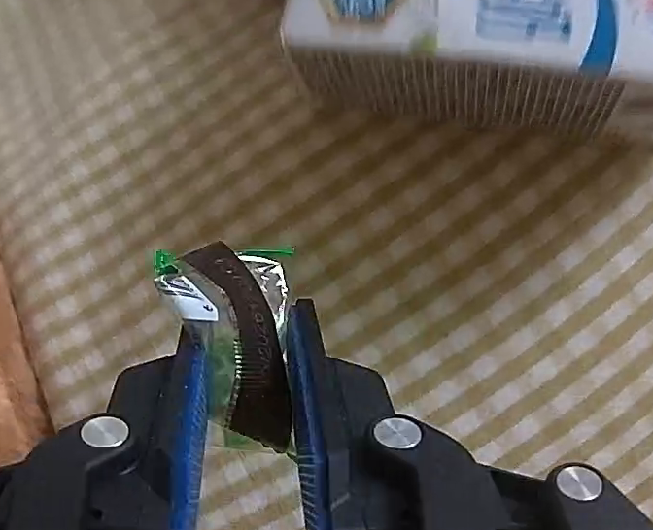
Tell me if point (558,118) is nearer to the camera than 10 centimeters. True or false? false
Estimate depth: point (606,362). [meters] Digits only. 0.146
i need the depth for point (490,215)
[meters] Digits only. 0.162
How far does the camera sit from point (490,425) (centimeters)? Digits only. 15.0
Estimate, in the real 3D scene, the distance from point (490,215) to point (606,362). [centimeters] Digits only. 5.3
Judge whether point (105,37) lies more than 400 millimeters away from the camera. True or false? false
